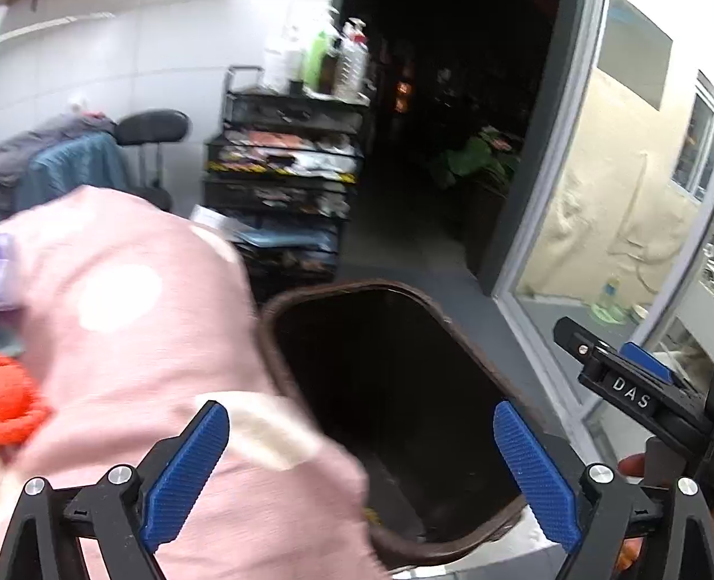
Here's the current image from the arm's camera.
Question: Between the pink cover at pixel [133, 333] and the spot at pixel [581, 293], what's the distance?
a. 2.159m
b. 1.449m
c. 0.972m
d. 3.219m
Answer: a.

Question: dist the spot at pixel [253, 75] to the spot at pixel [596, 84]?
a. 1.441m
b. 5.597m
c. 2.839m
d. 0.731m
Answer: a.

Question: the spot at pixel [150, 136] vs the pink cover at pixel [133, 333], which is further away
a. the spot at pixel [150, 136]
b. the pink cover at pixel [133, 333]
Answer: a.

